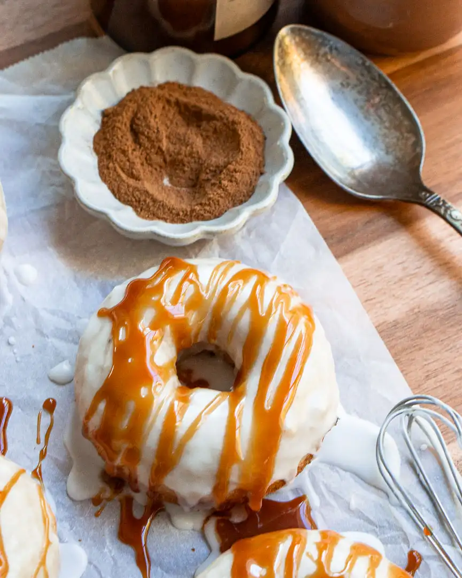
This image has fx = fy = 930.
How broad is the glazed donut piece @ column 204, row 419? (Unit: millimetres) Reply in plain English. Answer: I'd estimate 77 millimetres.
Does the white fluted dish fit in 43 millimetres of space side to side? Answer: No.
Quick check: width of the ground cinnamon? (Unit: millimetres) Reply in plain English. Answer: It's about 59 millimetres across.
From where the camera stands, is the glazed donut piece @ column 204, row 419 or the ground cinnamon closer? Reply in plain English. Answer: That would be the glazed donut piece.
The ground cinnamon @ column 178, row 152 from the glazed donut piece @ column 204, row 419, distance? (Unit: millimetres) Reply in plain English. Answer: It's about 99 millimetres.
